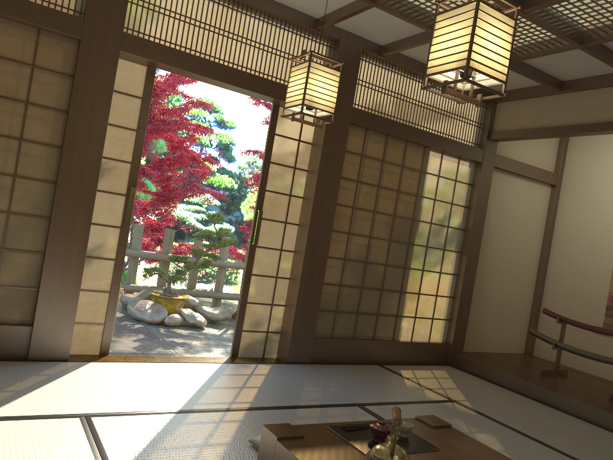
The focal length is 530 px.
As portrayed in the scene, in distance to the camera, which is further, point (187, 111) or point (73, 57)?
point (187, 111)

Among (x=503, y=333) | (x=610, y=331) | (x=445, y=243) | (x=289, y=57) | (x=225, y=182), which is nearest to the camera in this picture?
(x=289, y=57)

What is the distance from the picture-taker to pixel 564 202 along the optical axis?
6434 mm

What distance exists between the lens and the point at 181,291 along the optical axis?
22.7 feet

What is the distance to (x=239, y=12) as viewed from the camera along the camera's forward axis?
14.1 ft

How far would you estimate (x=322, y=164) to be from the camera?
4700 mm

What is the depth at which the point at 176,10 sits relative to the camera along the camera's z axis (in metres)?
4.02

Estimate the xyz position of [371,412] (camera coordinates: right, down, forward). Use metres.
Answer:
(0.46, 1.28, 3.72)

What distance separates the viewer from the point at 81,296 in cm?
396

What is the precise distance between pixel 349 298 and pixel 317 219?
0.90 metres

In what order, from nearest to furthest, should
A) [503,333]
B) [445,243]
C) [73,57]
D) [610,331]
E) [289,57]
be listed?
[73,57] < [289,57] < [610,331] < [445,243] < [503,333]

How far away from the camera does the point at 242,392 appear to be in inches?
146

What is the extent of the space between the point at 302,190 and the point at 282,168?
285mm

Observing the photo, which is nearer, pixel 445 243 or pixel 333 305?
pixel 333 305

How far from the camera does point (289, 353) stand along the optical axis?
4.69 meters

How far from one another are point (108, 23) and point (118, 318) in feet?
10.7

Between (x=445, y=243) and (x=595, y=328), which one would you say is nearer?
(x=595, y=328)

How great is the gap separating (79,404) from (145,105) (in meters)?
2.21

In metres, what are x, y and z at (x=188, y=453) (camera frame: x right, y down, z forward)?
(-0.59, 1.10, 2.63)

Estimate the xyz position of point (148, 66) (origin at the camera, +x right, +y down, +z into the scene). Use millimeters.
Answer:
(-1204, -1245, 4051)

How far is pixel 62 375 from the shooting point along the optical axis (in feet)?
11.3

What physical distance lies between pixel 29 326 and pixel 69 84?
1695mm

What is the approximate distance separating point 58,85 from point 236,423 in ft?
8.36
